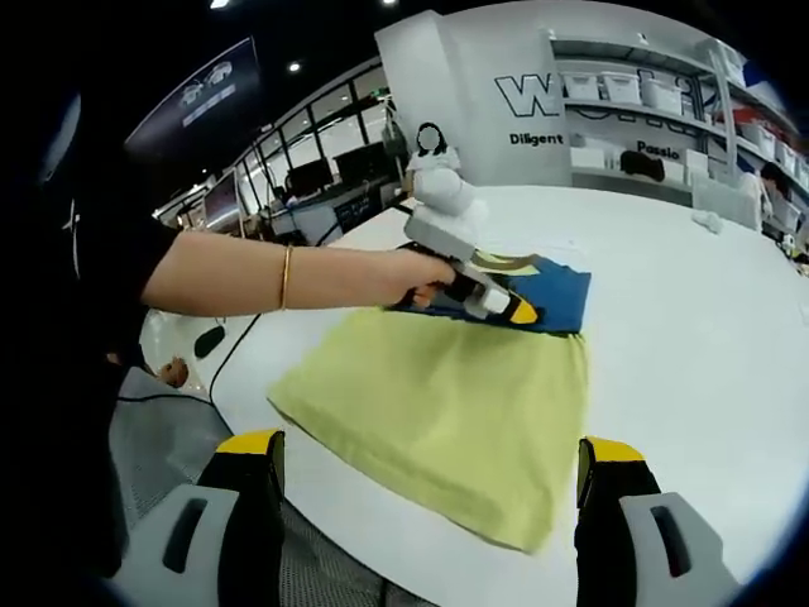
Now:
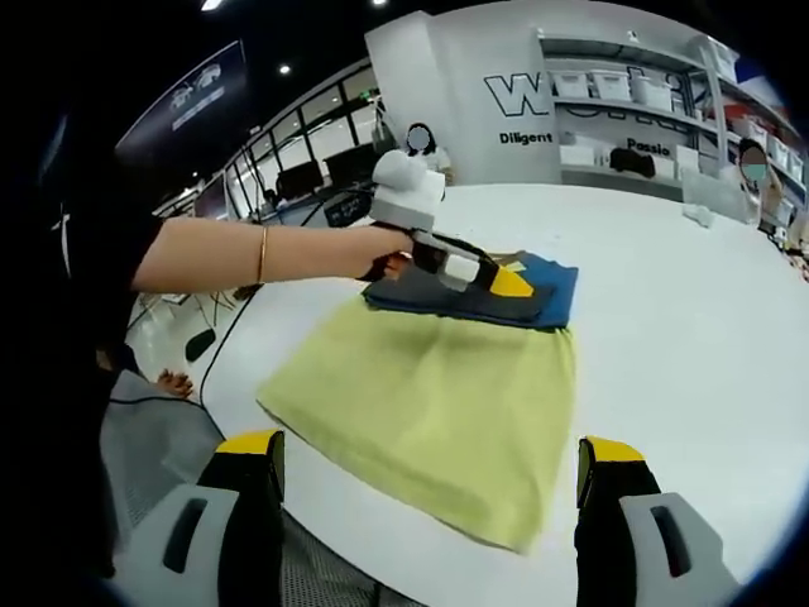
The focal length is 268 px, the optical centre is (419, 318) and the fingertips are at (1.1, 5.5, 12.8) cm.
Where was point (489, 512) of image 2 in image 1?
[503, 515]
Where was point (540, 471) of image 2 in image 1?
[552, 474]
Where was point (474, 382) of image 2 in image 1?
[489, 386]
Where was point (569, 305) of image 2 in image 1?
[582, 310]
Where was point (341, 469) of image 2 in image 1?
[356, 471]
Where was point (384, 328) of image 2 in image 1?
[401, 331]
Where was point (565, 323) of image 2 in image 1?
[578, 328]
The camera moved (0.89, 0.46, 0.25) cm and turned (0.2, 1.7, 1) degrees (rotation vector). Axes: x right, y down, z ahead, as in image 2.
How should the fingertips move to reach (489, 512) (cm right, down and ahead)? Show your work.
Match in image 1: (503, 515)
Lens distortion: too large to triangulate
Depth ≈ 15.3 cm
Right of the camera ≈ 5.1 cm
Down from the camera ≈ 14.2 cm
From the fingertips = (right, down, depth) - fingertips = (5.1, 14.2, 15.3) - (1.1, 5.5, 12.8) = (4.0, 8.7, 2.5) cm
Would the fingertips close on that exact spot? no
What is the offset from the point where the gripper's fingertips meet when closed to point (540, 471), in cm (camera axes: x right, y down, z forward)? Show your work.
Match in image 1: (552, 474)
Lens distortion: too large to triangulate
Depth ≈ 16.8 cm
Right of the camera ≈ 9.4 cm
Down from the camera ≈ 11.9 cm
From the fingertips = (right, down, depth) - fingertips = (9.4, 11.9, 16.8) - (1.1, 5.5, 12.8) = (8.3, 6.4, 4.0) cm
Would the fingertips close on that exact spot? no
